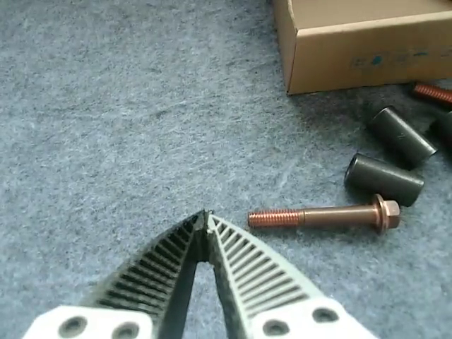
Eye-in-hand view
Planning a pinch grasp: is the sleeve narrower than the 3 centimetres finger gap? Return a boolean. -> true
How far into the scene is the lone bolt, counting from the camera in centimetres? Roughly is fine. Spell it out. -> sixteen centimetres
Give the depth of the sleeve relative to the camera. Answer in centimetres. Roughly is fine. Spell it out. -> sixteen centimetres
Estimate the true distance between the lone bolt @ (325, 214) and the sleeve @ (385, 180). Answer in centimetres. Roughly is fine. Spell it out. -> three centimetres
